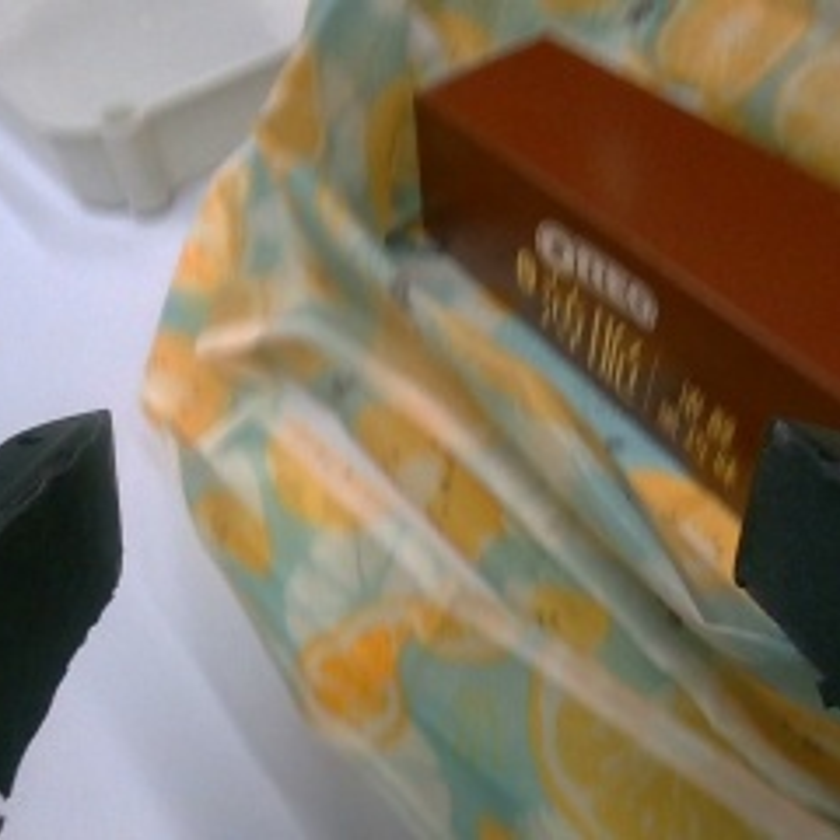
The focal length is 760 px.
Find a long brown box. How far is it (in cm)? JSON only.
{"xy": [743, 299], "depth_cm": 15.4}
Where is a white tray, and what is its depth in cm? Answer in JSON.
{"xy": [124, 82], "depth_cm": 35.7}
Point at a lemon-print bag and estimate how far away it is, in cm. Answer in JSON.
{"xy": [474, 551], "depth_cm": 16.4}
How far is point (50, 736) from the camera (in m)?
0.164
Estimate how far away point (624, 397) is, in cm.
19.8
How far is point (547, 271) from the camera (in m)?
0.202
